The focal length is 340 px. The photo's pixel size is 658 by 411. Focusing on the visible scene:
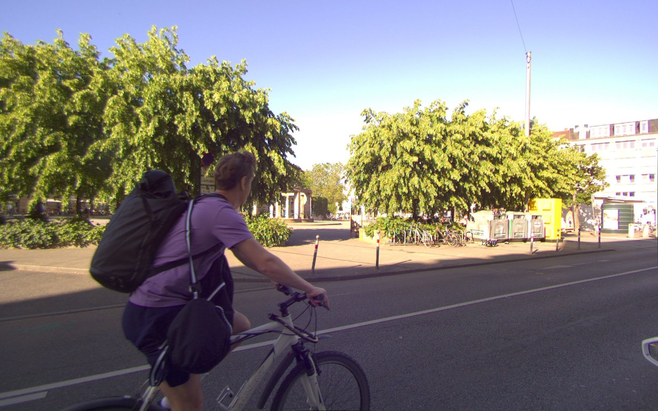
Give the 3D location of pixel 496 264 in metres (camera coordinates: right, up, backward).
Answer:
(5.17, -1.71, -10.60)

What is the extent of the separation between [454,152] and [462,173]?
2.53 metres

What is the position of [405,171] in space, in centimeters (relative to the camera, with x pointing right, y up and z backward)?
(338, 161, -1538)

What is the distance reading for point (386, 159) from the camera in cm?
1625

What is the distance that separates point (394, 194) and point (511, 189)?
769cm

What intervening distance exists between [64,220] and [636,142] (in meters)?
86.6

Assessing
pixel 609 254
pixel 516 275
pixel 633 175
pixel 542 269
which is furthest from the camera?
pixel 633 175

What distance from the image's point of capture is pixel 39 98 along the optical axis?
36.4 ft

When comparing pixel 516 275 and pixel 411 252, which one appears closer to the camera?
pixel 516 275

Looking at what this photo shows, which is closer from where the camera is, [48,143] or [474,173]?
[48,143]

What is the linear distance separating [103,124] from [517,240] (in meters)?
19.6

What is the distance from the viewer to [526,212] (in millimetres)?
18541

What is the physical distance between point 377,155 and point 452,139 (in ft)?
12.8

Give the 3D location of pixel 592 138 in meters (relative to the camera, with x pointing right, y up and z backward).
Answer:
(52.08, 13.35, -67.43)

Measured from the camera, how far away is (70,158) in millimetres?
11470

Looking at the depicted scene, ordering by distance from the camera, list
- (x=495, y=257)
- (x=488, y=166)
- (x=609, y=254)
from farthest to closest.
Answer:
(x=488, y=166)
(x=609, y=254)
(x=495, y=257)

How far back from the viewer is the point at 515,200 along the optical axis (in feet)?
65.3

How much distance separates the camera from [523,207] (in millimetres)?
20215

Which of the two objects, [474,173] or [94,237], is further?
[474,173]

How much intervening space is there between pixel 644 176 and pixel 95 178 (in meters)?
84.5

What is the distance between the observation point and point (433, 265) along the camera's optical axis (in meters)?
10.2

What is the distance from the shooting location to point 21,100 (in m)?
10.6

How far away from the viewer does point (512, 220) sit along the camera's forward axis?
17738 millimetres
